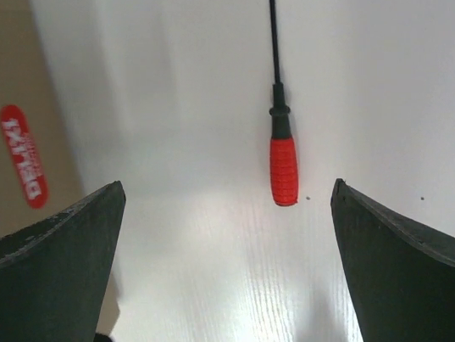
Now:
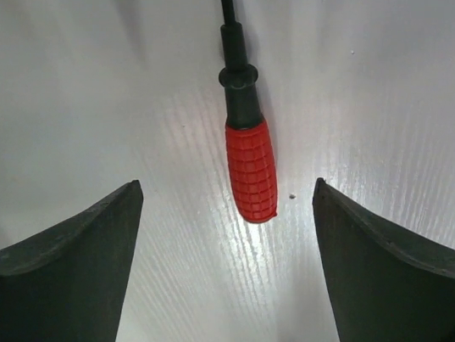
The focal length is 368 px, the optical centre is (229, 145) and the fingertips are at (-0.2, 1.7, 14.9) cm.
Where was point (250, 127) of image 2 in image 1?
[285, 138]
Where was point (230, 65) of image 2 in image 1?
[276, 105]
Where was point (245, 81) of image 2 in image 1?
[283, 112]
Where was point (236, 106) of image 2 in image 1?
[278, 125]
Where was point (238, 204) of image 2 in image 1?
[273, 191]
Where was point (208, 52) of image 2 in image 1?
[263, 100]
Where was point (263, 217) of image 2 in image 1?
[289, 201]
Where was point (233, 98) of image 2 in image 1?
[276, 121]
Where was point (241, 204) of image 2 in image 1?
[275, 191]
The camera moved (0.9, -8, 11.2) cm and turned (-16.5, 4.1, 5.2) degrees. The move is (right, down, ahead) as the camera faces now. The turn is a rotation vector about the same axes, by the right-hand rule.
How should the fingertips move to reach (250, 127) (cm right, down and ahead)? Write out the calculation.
In image 1: (285, 138)
Lens distortion: small
Without the rotation = (285, 138) rotated by (16.5, -4.1, -5.2) degrees = (254, 25)
Parallax in y = 25 - 127 = -102 px
Pixels from centre = 25 - 145 = -120 px
Depth = (focal length * move down - pixels from centre * move ahead) / parallax = (368 * (-8) - (-120) * 11.2) / (-102) = (-2944 - (-1344)) / (-102) = -1600 / (-102) = 15.7 cm
Right of the camera = (x - centre x) * depth / focal length = (250 - 229) * 15.7 / 368 = 0.9 cm
Down from the camera = (y - centre y) * depth / focal length = (127 - 145) * 15.7 / 368 = -0.8 cm
From the fingertips = (right, down, depth) - fingertips = (0.9, -0.8, 15.7) - (-0.2, 1.7, 14.9) = (1.1, -2.5, 0.8) cm
Would the fingertips close on that exact spot? no
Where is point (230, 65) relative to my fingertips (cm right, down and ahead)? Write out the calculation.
In image 1: (276, 105)
Lens distortion: small
Without the rotation = (276, 105) rotated by (16.5, -4.1, -5.2) degrees = (243, -12)
Parallax in y = -12 - 65 = -77 px
Pixels from centre = -12 - 145 = -157 px
Depth = (focal length * move down - pixels from centre * move ahead) / parallax = (368 * (-8) - (-157) * 11.2) / (-77) = (-2944 - (-1758.4)) / (-77) = -1185.6 / (-77) = 15.4 cm
Right of the camera = (x - centre x) * depth / focal length = (230 - 229) * 15.4 / 368 = 0.0 cm
Down from the camera = (y - centre y) * depth / focal length = (65 - 145) * 15.4 / 368 = -3.3 cm
From the fingertips = (right, down, depth) - fingertips = (0.0, -3.3, 15.4) - (-0.2, 1.7, 14.9) = (0.2, -5.0, 0.5) cm
Would the fingertips close on that exact spot? no
